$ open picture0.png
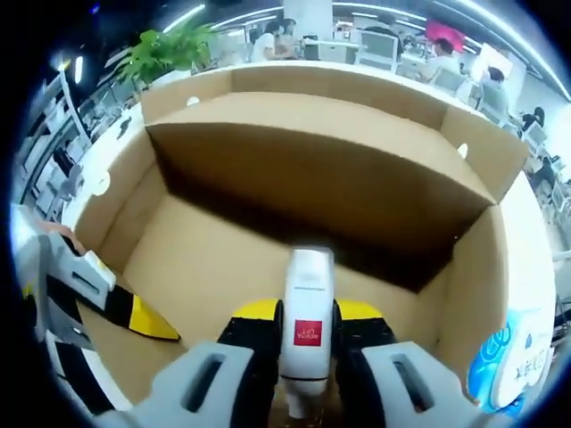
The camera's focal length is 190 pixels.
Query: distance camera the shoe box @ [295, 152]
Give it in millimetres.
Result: The distance from the camera to the shoe box @ [295, 152] is 104mm.
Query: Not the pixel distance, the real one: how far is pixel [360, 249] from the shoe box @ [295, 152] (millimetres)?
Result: The direct distance between pixel [360, 249] and the shoe box @ [295, 152] works out to 98mm.
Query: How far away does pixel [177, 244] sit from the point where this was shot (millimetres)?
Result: The distance between the camera and pixel [177, 244] comes out to 167mm.
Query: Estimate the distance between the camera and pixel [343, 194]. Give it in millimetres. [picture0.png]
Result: The camera depth at pixel [343, 194] is 115mm.
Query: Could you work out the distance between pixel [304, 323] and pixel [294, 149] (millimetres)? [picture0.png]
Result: Measured point to point, pixel [304, 323] and pixel [294, 149] are 99mm apart.
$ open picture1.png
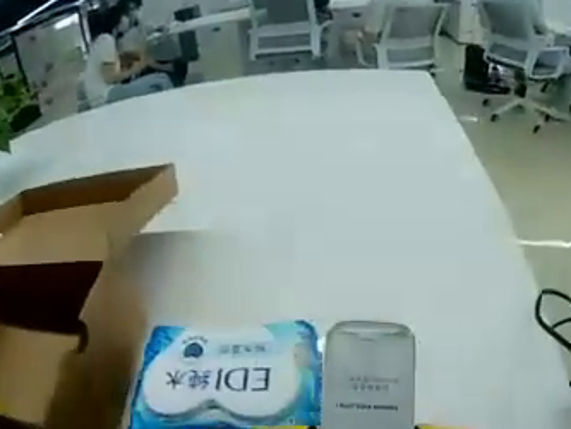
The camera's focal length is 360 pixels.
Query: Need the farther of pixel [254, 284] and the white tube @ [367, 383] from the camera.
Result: Between pixel [254, 284] and the white tube @ [367, 383], the greater distance from the camera belongs to pixel [254, 284].
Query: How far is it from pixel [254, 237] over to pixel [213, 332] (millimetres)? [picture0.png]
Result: Pixel [213, 332] lies at a distance from pixel [254, 237] of about 93mm.
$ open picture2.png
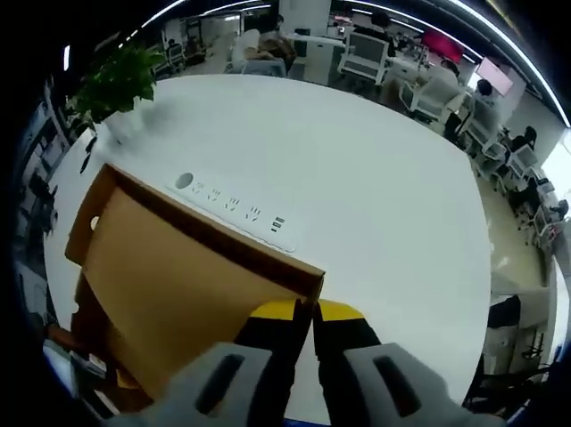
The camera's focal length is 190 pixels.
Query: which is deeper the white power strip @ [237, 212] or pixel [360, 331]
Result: Looking at the white power strip @ [237, 212] and pixel [360, 331], the one further back is the white power strip @ [237, 212].
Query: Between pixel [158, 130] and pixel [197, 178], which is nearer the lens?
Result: Measured from the camera, the closer of pixel [197, 178] and pixel [158, 130] is pixel [197, 178].
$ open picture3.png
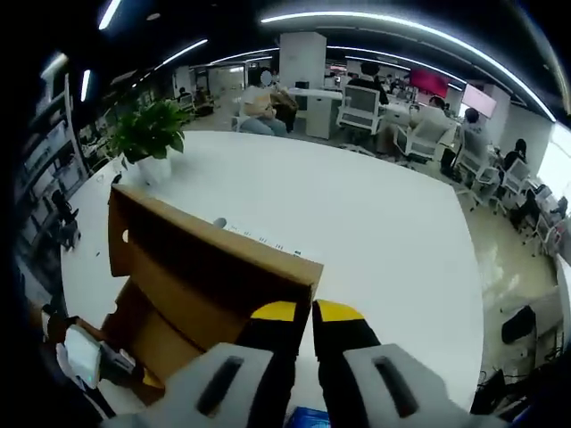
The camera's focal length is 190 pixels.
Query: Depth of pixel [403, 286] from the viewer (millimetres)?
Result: In camera coordinates, pixel [403, 286] has a depth of 326mm.
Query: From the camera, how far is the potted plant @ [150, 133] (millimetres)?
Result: The potted plant @ [150, 133] lies at roughly 440mm from the camera.
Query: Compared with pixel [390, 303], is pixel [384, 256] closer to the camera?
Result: no
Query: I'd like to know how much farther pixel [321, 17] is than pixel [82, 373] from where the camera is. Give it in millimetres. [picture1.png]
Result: Taking pixel [82, 373] as the reference, pixel [321, 17] is farther away by 2107mm.
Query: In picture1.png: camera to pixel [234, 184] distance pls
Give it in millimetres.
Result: The image puts pixel [234, 184] at a depth of 541mm.
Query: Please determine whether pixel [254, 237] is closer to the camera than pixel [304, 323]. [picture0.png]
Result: no
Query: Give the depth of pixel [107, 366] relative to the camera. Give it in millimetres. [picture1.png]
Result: The range from the camera to pixel [107, 366] is 269mm.
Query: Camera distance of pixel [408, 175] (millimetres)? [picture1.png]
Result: Pixel [408, 175] appears at a camera distance of 497mm.
